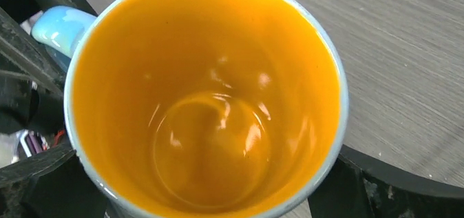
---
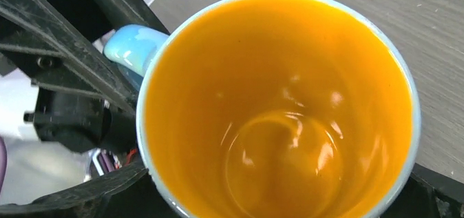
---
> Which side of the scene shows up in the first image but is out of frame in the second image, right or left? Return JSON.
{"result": "right"}
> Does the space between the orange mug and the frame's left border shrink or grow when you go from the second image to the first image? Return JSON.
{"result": "shrink"}
